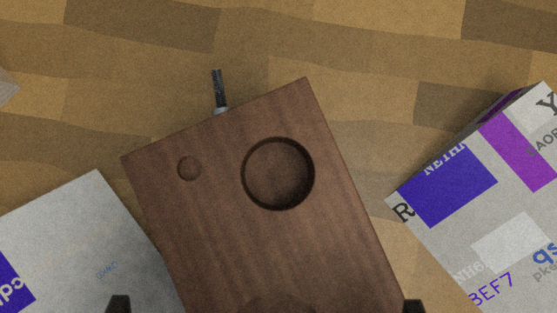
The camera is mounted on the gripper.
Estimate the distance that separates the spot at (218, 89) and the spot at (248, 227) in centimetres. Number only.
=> 9
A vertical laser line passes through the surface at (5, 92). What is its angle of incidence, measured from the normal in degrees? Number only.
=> 90
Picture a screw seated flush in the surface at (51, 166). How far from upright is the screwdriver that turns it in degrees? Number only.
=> 0
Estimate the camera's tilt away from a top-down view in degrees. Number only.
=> 2
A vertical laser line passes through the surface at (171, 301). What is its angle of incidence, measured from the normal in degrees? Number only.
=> 44
